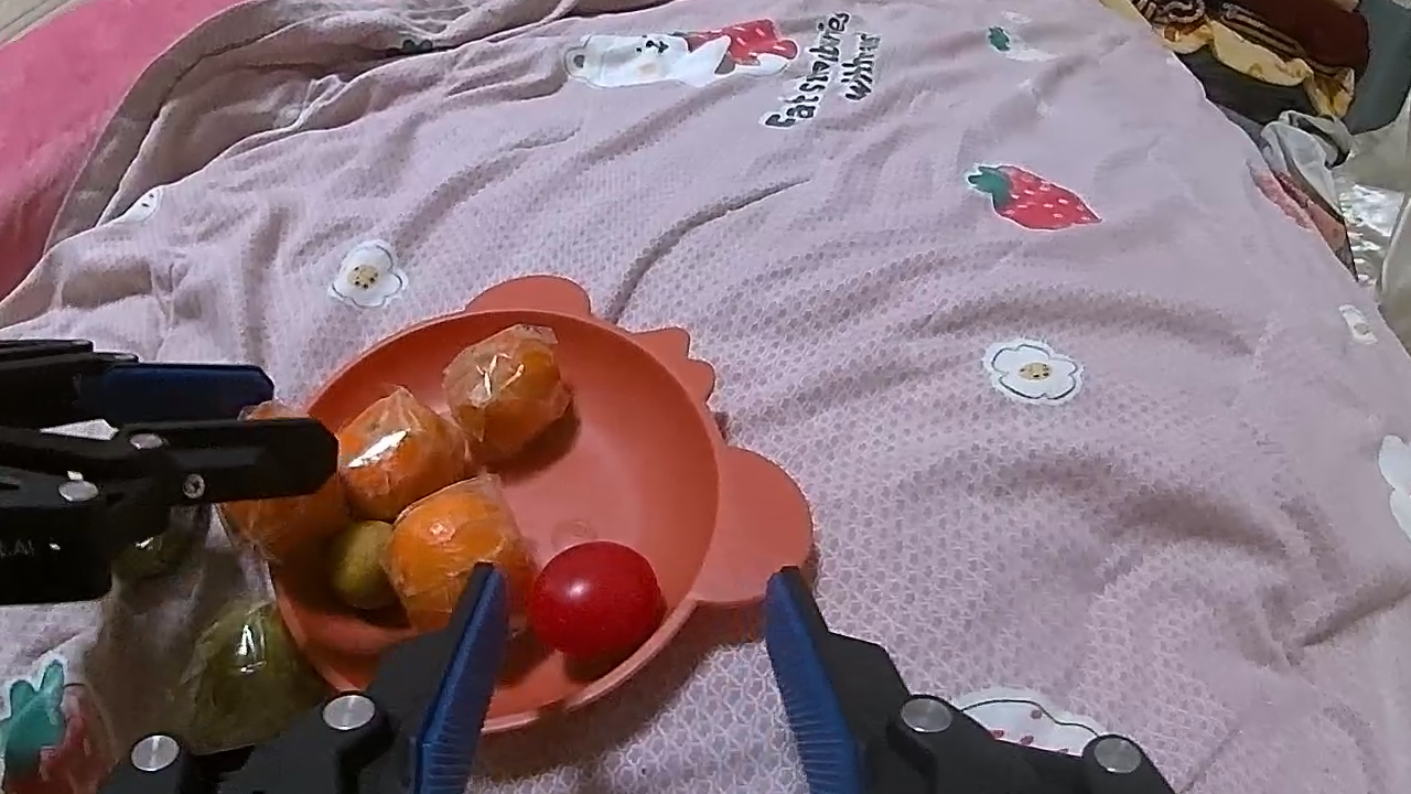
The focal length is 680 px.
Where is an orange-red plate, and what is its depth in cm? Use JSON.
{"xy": [644, 441], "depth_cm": 20.3}
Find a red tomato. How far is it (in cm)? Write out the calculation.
Location: (596, 601)
Edge pixels: (543, 649), (646, 558)
Apparent span = √((646 − 543)² + (649 − 558)²) = 137 px
True span ≈ 3.3 cm
Depth = focal length × true span / apparent span = 680 × 3.3 / 137 = 16.4 cm
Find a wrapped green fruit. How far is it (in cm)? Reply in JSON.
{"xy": [247, 673], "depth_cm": 14.7}
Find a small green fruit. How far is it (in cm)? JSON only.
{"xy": [363, 562], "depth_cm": 17.3}
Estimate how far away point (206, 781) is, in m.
0.064
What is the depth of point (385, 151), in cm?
32.6
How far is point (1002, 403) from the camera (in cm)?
19.3
